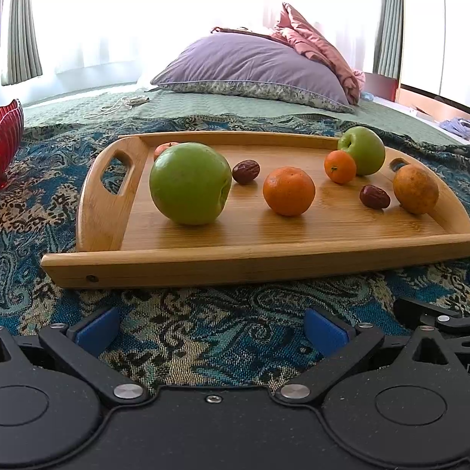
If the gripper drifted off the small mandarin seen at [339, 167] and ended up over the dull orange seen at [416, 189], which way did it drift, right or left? Right
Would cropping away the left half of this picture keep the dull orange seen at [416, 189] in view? Yes
